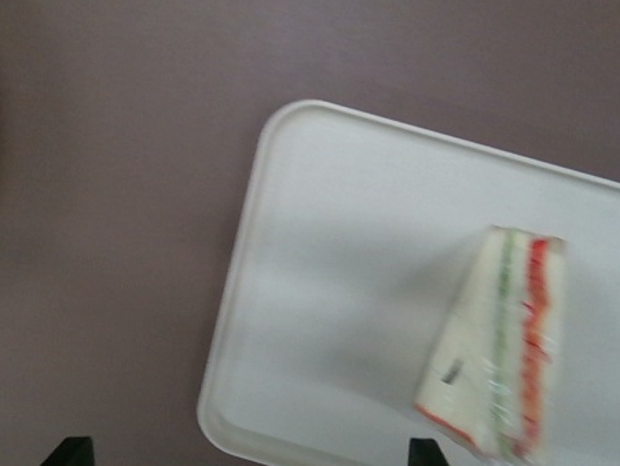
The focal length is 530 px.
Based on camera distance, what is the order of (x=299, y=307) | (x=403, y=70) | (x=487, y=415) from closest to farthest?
(x=487, y=415) → (x=403, y=70) → (x=299, y=307)

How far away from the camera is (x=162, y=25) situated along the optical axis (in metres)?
0.352

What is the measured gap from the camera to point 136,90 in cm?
36.1

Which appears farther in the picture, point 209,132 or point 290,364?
point 290,364

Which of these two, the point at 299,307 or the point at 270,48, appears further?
the point at 299,307

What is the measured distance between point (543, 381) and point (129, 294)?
0.931 ft

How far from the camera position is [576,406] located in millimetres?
374

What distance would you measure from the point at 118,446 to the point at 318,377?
177mm

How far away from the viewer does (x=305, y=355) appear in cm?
38.5

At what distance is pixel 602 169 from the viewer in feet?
1.128

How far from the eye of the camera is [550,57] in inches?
13.18

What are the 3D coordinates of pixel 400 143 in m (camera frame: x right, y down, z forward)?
(0.058, -0.057, 0.352)

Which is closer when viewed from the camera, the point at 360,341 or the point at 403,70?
the point at 403,70

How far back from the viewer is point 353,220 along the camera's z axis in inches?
14.30

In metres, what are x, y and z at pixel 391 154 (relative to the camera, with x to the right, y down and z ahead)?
(0.053, -0.050, 0.353)

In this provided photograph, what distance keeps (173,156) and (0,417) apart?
0.266m

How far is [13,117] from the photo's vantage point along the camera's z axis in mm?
371

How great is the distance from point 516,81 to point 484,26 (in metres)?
0.038

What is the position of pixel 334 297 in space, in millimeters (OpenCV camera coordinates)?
(17, 46, 375)

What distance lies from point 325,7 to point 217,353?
0.813ft

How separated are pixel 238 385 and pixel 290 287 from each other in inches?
3.48

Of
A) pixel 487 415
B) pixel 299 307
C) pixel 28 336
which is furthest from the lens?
pixel 28 336

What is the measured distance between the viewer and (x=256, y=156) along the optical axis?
1.188ft
